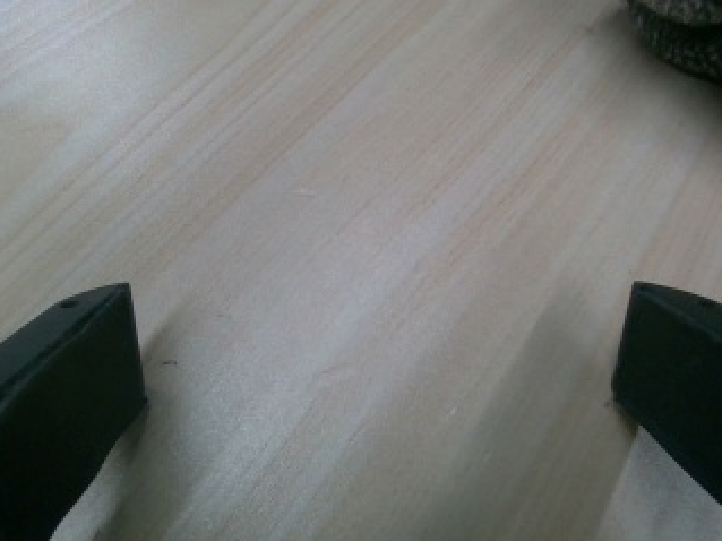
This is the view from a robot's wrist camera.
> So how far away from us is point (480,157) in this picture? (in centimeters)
12.6
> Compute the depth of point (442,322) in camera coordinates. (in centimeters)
10.6
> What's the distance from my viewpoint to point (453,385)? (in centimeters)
10.0
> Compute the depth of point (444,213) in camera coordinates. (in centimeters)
11.8
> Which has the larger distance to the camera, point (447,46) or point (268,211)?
point (447,46)
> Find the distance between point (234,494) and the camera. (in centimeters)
8.8
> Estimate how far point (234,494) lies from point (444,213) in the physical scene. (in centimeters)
7.5
